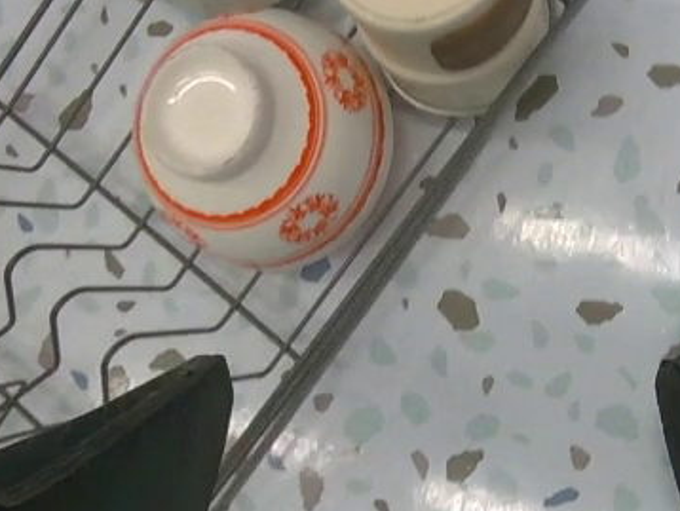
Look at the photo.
### Please work out how wide the red-patterned white bowl seen at (264, 114) is. I need it in centimetres.
10 centimetres

